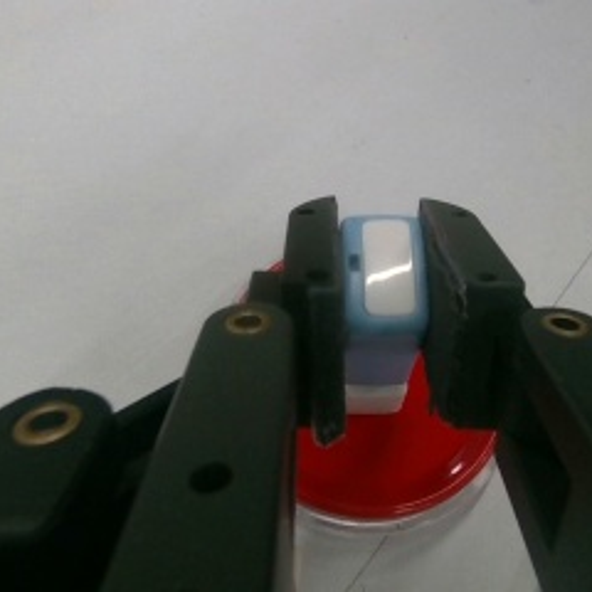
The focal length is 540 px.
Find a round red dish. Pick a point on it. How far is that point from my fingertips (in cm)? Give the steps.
Where the fingertips would meet: at (364, 272), depth ≈ 10.8 cm
Round red dish: at (403, 462), depth ≈ 12.8 cm
Forward = object depth - fingertip depth = 12.8 - 10.8 = 2.0 cm
Right of the fingertips ≈ 1.0 cm
Down from the fingertips ≈ 4.4 cm
Distance = sqrt(forward^2 + right^2 + down^2) = sqrt(2.0^2 + 1.0^2 + 4.4^2) = 4.9 cm
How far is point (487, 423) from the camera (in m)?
0.091
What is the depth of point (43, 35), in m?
0.200
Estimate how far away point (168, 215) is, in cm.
16.9
